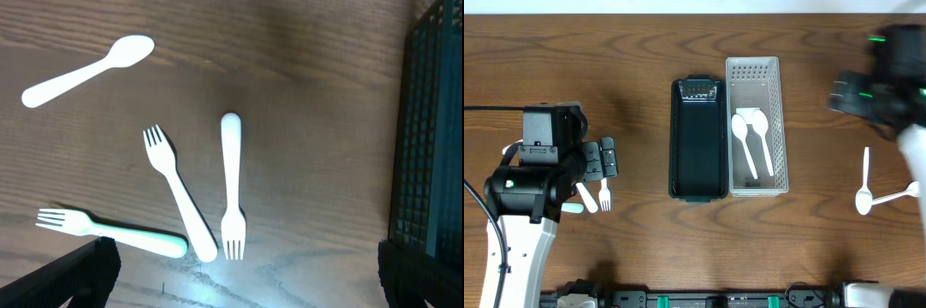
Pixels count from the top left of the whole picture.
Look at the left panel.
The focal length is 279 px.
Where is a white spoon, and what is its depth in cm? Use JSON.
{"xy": [89, 68], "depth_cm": 31.5}
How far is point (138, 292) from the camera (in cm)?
29.7
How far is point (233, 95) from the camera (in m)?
0.316
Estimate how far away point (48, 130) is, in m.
0.310
